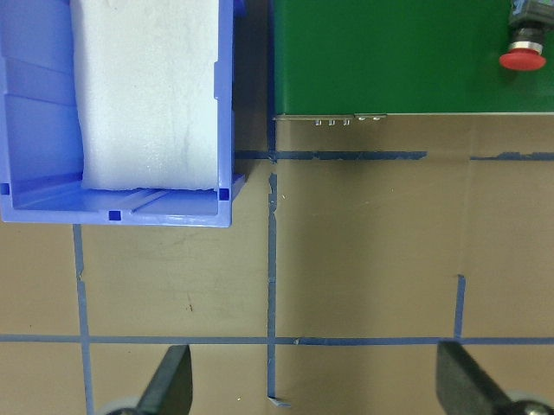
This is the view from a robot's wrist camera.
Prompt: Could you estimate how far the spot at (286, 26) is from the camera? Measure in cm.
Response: ~39.3 centimetres

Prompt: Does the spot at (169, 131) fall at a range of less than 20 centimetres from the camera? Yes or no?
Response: no

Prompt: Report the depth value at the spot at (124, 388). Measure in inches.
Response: ~21.3 inches

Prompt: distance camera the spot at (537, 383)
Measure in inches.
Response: ~21.5 inches

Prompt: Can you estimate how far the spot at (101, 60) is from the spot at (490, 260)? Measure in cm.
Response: ~51.7 centimetres

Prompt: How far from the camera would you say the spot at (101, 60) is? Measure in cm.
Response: ~43.4 centimetres

